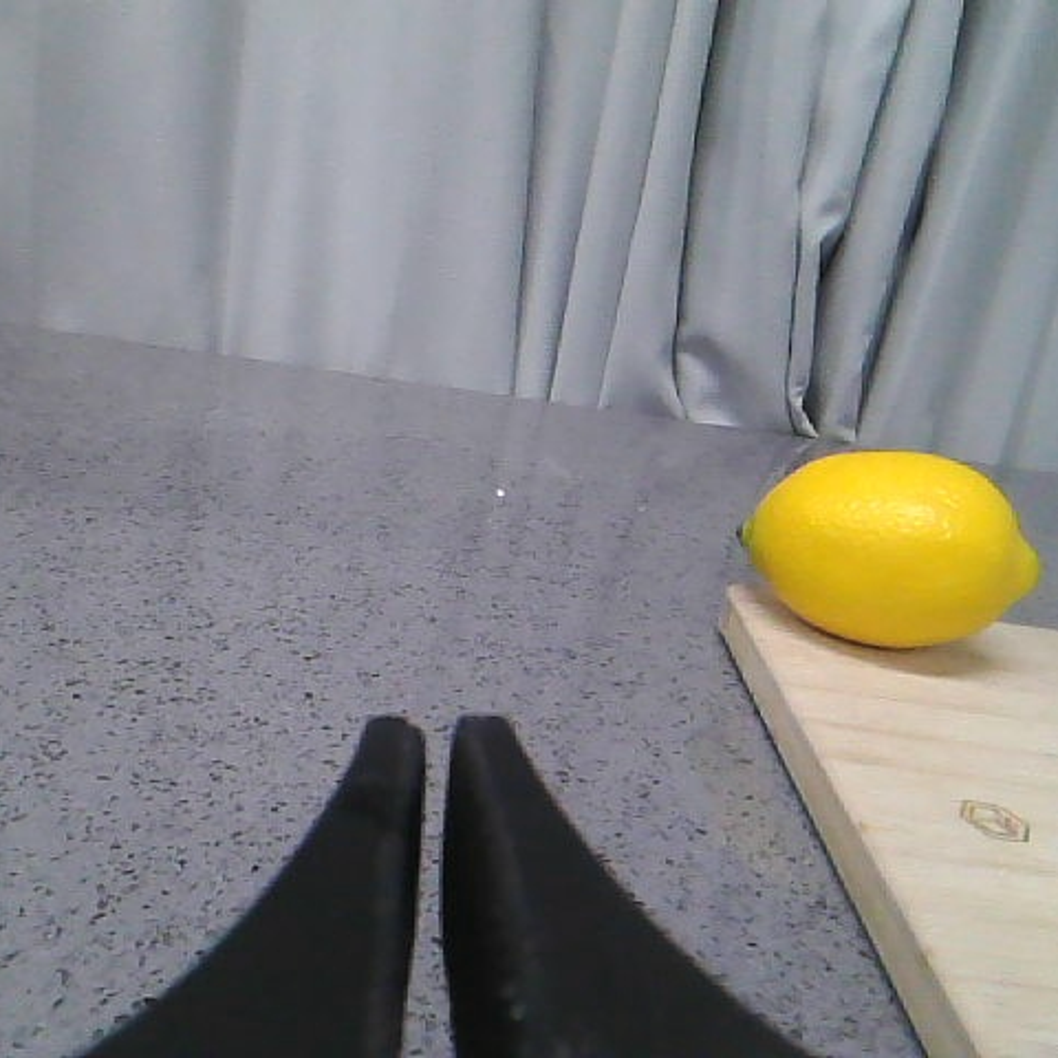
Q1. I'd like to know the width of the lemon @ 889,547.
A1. About 76 mm

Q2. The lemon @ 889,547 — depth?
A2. About 343 mm

